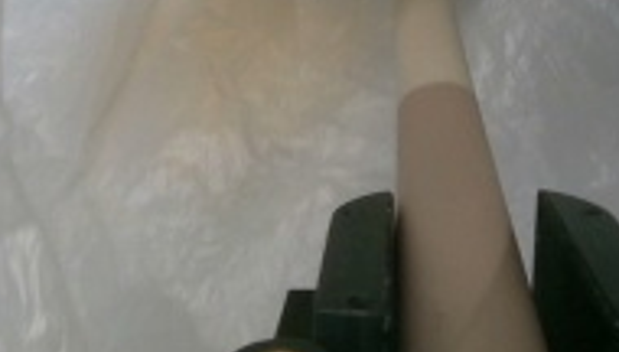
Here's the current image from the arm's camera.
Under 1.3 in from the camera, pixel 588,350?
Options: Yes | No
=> No
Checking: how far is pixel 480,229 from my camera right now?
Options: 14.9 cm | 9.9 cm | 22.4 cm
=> 9.9 cm
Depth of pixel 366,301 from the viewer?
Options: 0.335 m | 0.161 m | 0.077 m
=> 0.077 m
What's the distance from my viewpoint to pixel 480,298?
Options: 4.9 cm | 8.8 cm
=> 8.8 cm
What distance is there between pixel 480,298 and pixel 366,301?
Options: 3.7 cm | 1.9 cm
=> 1.9 cm
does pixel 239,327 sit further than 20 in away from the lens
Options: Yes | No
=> No
